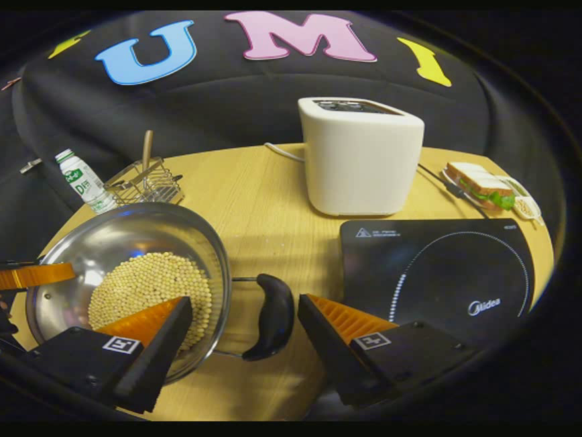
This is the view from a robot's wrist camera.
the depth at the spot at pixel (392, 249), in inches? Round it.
7

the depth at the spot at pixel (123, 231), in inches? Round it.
7

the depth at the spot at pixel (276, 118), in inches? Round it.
21

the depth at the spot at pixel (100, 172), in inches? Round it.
22

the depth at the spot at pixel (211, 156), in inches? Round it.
19

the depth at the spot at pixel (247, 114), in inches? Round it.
21

